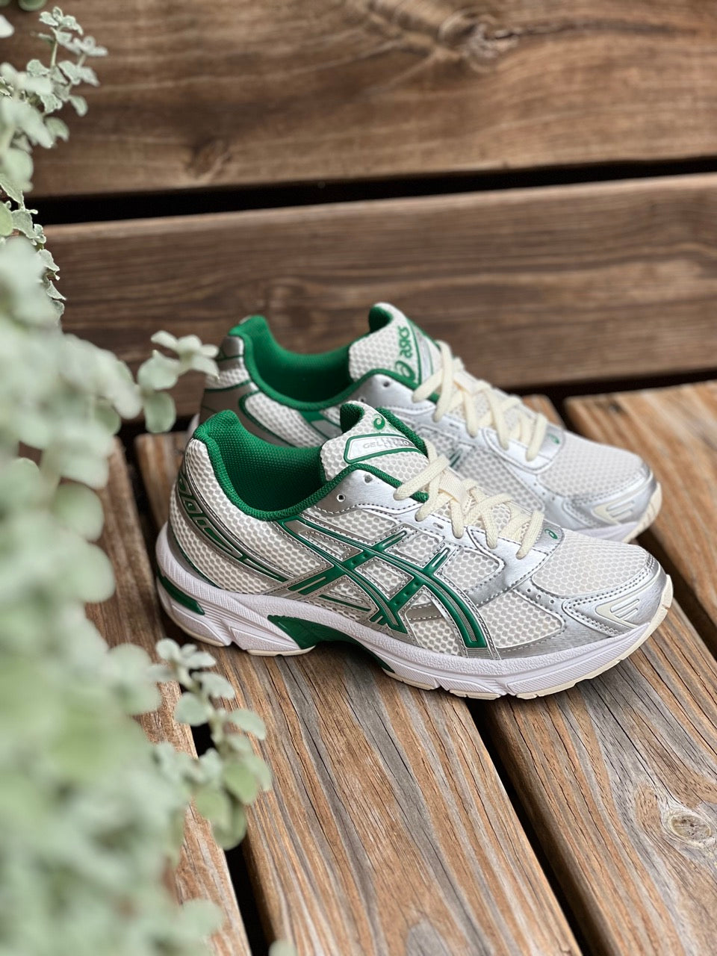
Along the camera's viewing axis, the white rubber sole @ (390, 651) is 744 mm out.
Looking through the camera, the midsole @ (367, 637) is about 747 mm away.
